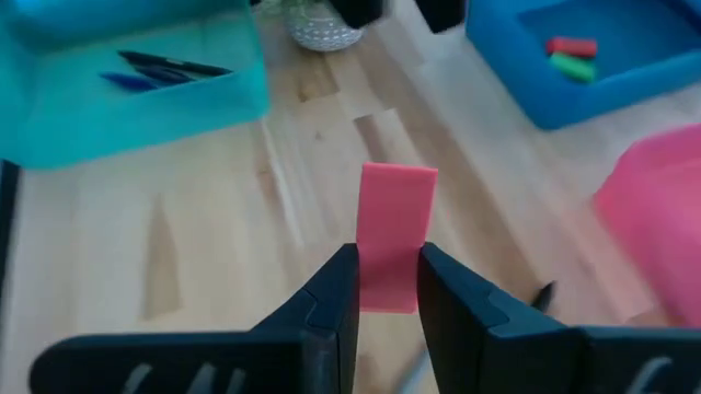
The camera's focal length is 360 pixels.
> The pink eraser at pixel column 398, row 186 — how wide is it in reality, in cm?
1.9 cm, roughly.
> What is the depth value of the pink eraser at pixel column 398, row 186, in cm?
Roughly 9.4 cm from the viewpoint.
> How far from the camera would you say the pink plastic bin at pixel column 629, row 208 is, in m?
The camera is 0.286 m from the pink plastic bin at pixel column 629, row 208.
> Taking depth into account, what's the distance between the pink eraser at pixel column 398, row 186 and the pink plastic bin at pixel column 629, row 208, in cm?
Roughly 28.4 cm in a straight line.
